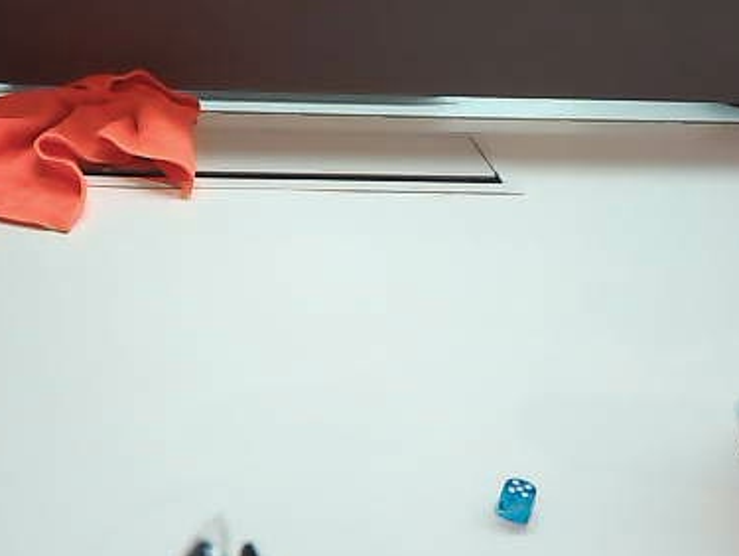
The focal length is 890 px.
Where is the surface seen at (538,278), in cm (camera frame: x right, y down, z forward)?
(9.5, 0.0, 51.2)

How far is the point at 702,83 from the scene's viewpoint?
2.470 ft

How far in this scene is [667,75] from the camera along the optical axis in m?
0.745

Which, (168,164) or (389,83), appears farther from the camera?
(389,83)

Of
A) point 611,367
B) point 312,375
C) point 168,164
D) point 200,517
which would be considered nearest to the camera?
point 200,517

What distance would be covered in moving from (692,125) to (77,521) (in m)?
0.637

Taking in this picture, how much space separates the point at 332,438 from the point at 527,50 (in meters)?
0.443

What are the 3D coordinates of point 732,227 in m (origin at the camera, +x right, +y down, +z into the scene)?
(0.234, -0.033, 0.600)

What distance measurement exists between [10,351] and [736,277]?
0.399 metres

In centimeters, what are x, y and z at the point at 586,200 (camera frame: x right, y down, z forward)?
(14.7, -5.4, 62.1)

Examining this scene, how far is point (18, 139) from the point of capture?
0.582 m

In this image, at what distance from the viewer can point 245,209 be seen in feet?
1.831

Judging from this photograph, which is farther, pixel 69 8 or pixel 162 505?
pixel 69 8

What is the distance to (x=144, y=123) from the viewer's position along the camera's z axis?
602 mm

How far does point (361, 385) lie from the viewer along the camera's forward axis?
40.7cm

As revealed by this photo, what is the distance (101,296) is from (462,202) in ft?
0.835

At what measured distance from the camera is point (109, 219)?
20.88 inches

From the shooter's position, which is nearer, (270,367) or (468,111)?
(270,367)

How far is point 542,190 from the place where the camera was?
0.629m

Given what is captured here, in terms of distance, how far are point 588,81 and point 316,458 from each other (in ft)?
1.590

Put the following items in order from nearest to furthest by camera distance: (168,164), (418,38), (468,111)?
(168,164) < (418,38) < (468,111)

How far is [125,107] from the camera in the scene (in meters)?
0.628

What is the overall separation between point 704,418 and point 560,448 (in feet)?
0.243
